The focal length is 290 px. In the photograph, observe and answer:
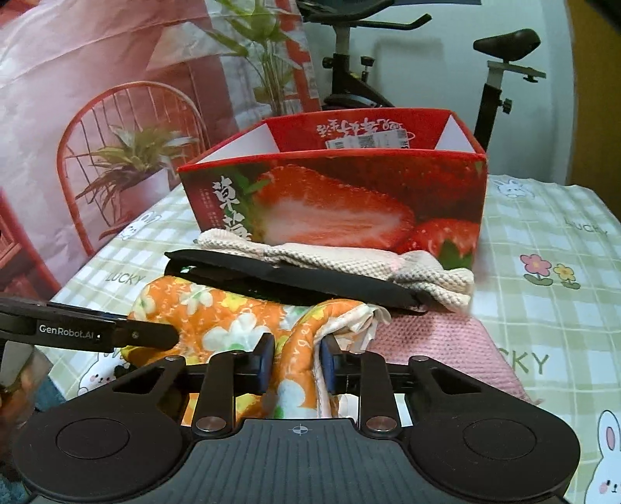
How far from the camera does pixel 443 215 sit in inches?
8.46

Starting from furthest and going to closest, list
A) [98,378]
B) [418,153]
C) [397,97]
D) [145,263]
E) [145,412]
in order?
[397,97], [145,263], [98,378], [418,153], [145,412]

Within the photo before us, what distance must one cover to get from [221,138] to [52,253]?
548 millimetres

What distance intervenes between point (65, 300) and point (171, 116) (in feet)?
1.655

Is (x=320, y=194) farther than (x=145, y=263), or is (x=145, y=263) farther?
(x=145, y=263)

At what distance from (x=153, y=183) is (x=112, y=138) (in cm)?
16.3

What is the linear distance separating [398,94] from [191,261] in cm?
127.2

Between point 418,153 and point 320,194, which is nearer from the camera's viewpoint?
point 418,153

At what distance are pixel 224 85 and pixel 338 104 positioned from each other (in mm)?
511

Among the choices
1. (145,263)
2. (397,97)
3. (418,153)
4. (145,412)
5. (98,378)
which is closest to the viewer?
(145,412)

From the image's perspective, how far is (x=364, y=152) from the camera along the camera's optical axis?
20.8cm

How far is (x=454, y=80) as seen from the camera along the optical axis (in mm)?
878

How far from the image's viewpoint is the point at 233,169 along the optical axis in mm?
263

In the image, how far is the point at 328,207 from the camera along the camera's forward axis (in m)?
0.253

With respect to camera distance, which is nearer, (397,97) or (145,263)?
(145,263)

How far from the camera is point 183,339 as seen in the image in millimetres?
208

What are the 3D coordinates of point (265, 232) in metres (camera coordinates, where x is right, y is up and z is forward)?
(-0.033, 0.041, 0.302)

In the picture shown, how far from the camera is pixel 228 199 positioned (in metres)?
0.289

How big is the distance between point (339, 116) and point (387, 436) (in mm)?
437

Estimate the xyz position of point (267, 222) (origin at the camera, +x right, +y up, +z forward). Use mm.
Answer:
(-30, 50, 291)

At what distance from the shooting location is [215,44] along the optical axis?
0.600 m

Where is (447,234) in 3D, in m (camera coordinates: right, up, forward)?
(0.129, 0.032, 0.224)

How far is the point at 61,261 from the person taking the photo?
0.505 meters
